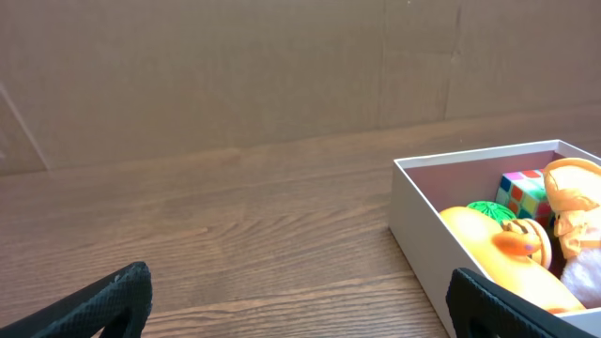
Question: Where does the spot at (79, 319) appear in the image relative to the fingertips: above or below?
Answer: The spot at (79, 319) appears below the fingertips in the image.

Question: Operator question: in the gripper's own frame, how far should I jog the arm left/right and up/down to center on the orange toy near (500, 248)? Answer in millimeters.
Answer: Aligning the claw with the orange toy near (500, 248) in the tool frame takes 157 millimeters to the right and 88 millimeters down.

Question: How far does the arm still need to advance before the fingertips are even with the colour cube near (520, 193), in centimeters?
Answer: 20.7 centimeters more.

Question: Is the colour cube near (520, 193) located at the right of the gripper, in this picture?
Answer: yes

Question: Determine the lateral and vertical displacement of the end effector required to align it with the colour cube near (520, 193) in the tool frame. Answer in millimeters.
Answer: Shift 233 millimeters to the right and 92 millimeters down.

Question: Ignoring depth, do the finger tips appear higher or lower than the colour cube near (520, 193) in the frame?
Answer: The finger tips are lower in the frame.

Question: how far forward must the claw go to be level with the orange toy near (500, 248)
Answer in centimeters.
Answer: That'd be 11.7 centimeters.

